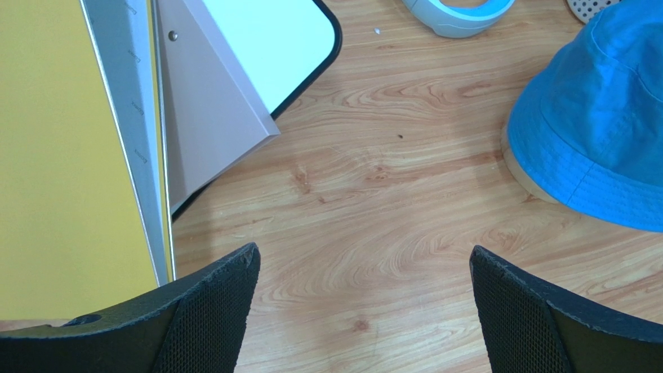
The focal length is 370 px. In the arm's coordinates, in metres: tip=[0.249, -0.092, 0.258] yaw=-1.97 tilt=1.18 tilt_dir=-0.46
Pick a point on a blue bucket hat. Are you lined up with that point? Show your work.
Blue bucket hat: pixel (622, 118)
Spot straight below the gripper: (328, 292)
Error right in the image ≈ 0.231 m
Error up in the image ≈ 0.136 m
Image right, in the arm's axes = (cos(yaw), sin(yaw)) = (cos(-1.97), sin(-1.97)) = (-0.389, -0.921)
Image up, in the arm's axes = (-sin(yaw), cos(yaw)) = (0.921, -0.389)
Move = error right × image right + error up × image up = 0.231 × (-0.389, -0.921) + 0.136 × (0.921, -0.389) = (0.035, -0.266) m
Target = tip + move = (0.249, -0.092) + (0.035, -0.266) = (0.284, -0.358) m
Distance to move = √(0.035² + (-0.266)²) = 0.268 m
Lined up (within 0.02 m)? 0.268 ≥ 0.02, so no
